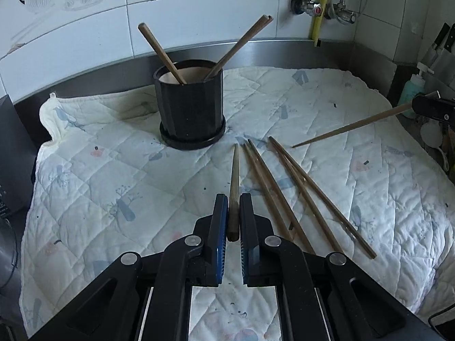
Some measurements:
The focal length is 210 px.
Operator: Is the list [the wooden chopstick at (277,145), the dark cup at (192,108)] already sorted by image x from largest to smallest, with x growing rightward?
Robot: yes
Operator: Of the two ends of the x-interval covering the wooden chopstick at (277,145) and the dark cup at (192,108), which, left or right, is set by the dark cup at (192,108)?
Robot: left
